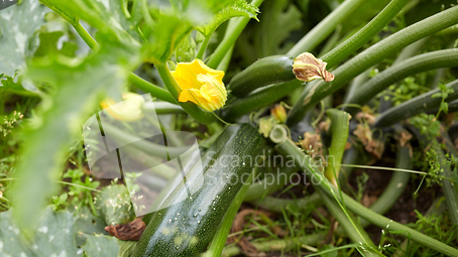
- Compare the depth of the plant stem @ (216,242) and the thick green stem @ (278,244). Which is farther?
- It would be the thick green stem.
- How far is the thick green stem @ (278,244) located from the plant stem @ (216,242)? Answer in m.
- Best guess: 0.128 metres.
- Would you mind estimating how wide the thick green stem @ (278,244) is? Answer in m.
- I'd estimate 0.013 metres.
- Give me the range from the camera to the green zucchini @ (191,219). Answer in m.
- It's roughly 0.460 metres from the lens.
